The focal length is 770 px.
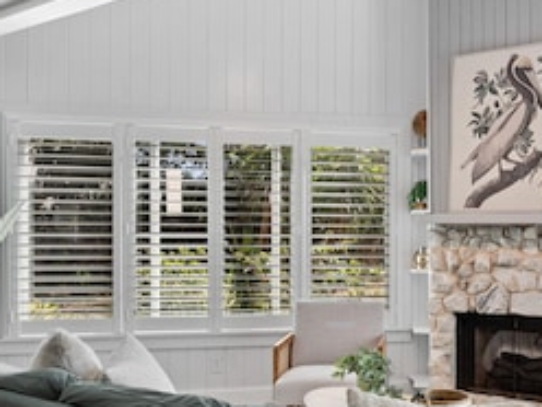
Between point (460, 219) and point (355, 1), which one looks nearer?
point (460, 219)

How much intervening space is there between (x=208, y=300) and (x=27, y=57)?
224cm

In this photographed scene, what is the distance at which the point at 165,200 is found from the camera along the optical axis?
20.3 feet

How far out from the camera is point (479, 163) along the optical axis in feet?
17.3

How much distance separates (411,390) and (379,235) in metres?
2.09

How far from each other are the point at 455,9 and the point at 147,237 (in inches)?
114

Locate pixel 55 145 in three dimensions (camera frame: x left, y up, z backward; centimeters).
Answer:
(158, 42, -615)

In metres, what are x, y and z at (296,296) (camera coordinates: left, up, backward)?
(-0.21, -0.76, -6.21)

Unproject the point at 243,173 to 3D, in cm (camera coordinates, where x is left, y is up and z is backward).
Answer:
(20, 23, -627)

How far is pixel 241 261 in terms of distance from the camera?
6187mm

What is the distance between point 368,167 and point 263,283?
1283mm

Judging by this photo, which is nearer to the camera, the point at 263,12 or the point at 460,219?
the point at 460,219

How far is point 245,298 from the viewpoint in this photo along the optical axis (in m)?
6.18

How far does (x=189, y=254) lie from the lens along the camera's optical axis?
6.16 meters

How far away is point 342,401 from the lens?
4.03 meters

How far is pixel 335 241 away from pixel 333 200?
1.12 ft

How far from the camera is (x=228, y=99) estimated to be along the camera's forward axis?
631cm

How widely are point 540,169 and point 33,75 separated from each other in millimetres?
3791

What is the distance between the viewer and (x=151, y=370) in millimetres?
3415

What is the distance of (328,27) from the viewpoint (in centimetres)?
640

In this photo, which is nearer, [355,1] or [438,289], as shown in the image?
[438,289]
